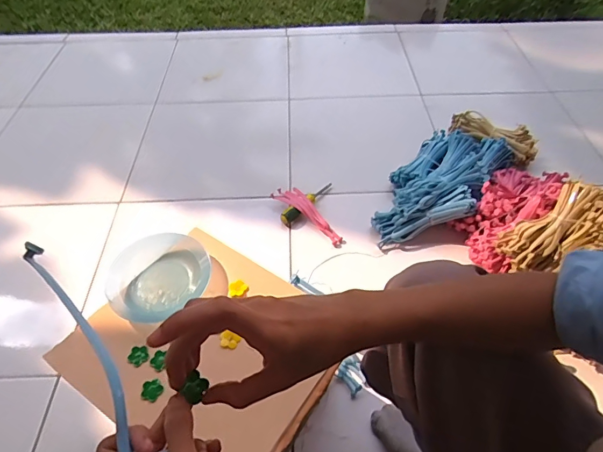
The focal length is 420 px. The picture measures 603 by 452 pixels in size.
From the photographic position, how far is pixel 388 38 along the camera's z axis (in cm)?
137.3

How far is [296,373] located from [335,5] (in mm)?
2268

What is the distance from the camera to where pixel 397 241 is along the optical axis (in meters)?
0.850

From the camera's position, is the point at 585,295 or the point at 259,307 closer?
the point at 259,307

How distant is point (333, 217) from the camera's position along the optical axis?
0.918m

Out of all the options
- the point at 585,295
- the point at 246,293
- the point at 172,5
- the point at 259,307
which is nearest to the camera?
the point at 259,307

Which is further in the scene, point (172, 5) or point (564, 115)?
point (172, 5)

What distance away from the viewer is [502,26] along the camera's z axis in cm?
136.5

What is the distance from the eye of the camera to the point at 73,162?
46.53 inches

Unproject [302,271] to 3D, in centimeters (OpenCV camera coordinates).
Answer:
(0.2, 9.0, 83.5)

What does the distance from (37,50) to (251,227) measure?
105.9cm

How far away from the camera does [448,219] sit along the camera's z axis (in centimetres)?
83.5

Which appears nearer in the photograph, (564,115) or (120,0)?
(564,115)

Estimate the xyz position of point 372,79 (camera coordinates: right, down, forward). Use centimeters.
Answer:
(20.6, -42.5, 119.0)

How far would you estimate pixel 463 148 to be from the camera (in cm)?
91.1

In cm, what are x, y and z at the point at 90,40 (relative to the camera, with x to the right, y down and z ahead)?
(-70.5, -62.1, 138.0)

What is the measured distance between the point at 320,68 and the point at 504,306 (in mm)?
1055

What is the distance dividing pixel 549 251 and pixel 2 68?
162.5 centimetres

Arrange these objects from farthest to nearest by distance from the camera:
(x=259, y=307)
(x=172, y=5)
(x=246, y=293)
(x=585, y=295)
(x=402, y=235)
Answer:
(x=172, y=5) > (x=402, y=235) > (x=246, y=293) > (x=585, y=295) > (x=259, y=307)

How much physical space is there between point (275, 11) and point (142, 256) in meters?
1.823

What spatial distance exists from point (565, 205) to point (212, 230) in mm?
678

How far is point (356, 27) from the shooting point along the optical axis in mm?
1360

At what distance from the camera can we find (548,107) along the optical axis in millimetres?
1179
